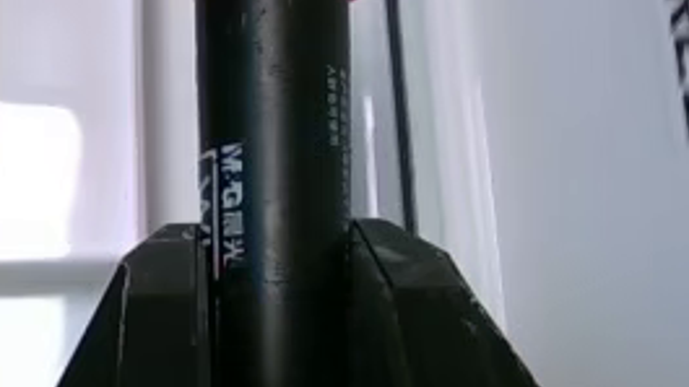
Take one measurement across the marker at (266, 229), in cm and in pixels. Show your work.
True span ≈ 1.6 cm
Endpoints: (209, 229), (347, 229)
Span in pixels = 347 − 209 = 138 px
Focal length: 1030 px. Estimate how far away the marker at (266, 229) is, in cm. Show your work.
Distance from the camera = focal length × true span ÷ span in pixels = 1030 × 1.6 ÷ 138 = 11.9 cm
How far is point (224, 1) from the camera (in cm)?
12.3
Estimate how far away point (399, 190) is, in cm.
17.6
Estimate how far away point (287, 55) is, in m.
0.119
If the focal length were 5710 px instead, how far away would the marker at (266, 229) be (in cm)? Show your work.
Distance from the camera = focal length × true span ÷ span in pixels = 5710 × 1.6 ÷ 138 = 66.2 cm
